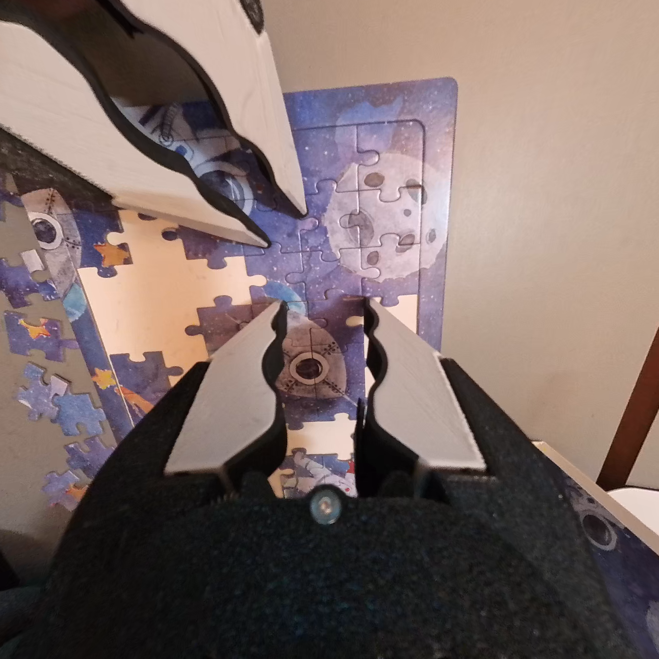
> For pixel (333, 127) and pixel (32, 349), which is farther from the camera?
pixel (32, 349)
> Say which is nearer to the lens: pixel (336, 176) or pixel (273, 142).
pixel (273, 142)
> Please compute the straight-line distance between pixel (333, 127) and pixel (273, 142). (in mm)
46 mm
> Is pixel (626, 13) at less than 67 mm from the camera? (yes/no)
no
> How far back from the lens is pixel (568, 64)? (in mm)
120 mm
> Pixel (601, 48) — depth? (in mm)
119 mm
